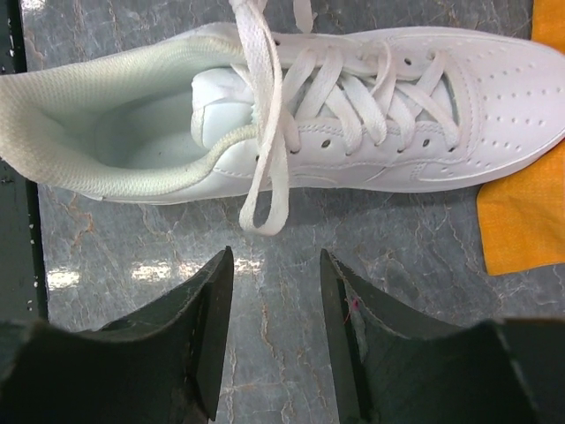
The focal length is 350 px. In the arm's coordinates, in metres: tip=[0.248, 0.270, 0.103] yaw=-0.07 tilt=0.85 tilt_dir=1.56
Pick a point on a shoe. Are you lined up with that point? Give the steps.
Shoe: at (222, 109)
Where the gripper would land if it went straight down: (285, 240)
Offset right in the picture ≈ -0.018 m
Offset up in the picture ≈ 0.061 m
Picture right, in the arm's axes = (cos(yaw), sin(yaw)) = (cos(-0.07), sin(-0.07)) = (0.998, -0.070)
Picture up, in the arm's axes = (-sin(yaw), cos(yaw)) = (0.070, 0.998)
Move = offset right · picture right + offset up · picture up = -0.018 · (0.998, -0.070) + 0.061 · (0.070, 0.998) = (-0.014, 0.062) m
Target = tip + move = (0.248, 0.270) + (-0.014, 0.062) = (0.234, 0.332) m
Distance to move = √((-0.014)² + 0.062²) = 0.064 m
Lined up (within 0.02 m)? 0.064 ≥ 0.02, so no
